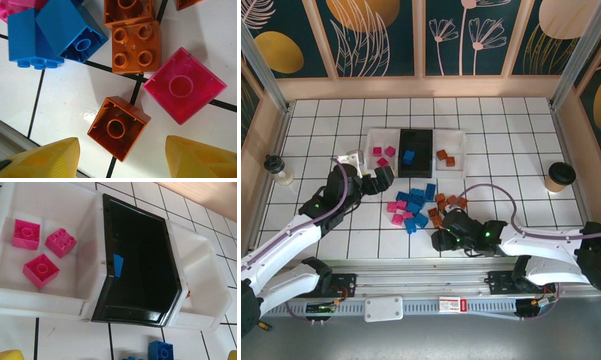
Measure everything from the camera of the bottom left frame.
Looking at this photo, what's the depth of the black tray at (143,253)? Round it. Use a full sentence.
The black tray at (143,253) is at a depth of 38 cm.
How far from the camera would you say the white tray at (206,290) is? Round it. Use a full sentence.
The distance between the lens and the white tray at (206,290) is 39 cm.
Estimate the camera's range to the point at (60,322). Round it. Use a full sentence.
The point at (60,322) is at a depth of 26 cm.
Depth of the point at (77,332) from the viewer? Round it. Use a full sentence.
The camera sees the point at (77,332) at a depth of 27 cm.
Measure the black tray at (143,253) to the white tray at (206,290), straight line. Round it. Use a full sentence.
The vector from the black tray at (143,253) to the white tray at (206,290) has a length of 14 cm.
